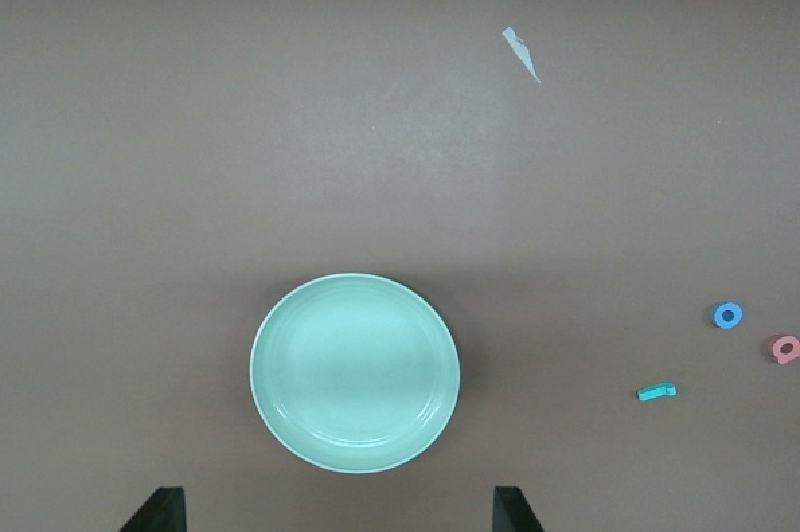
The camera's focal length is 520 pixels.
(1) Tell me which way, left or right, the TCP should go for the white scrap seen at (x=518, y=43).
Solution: Right, I think.
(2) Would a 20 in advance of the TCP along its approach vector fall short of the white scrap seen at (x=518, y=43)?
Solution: No.
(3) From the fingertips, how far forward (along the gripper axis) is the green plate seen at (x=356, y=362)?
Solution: Approximately 34.6 cm.
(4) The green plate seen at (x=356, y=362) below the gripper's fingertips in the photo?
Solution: No.
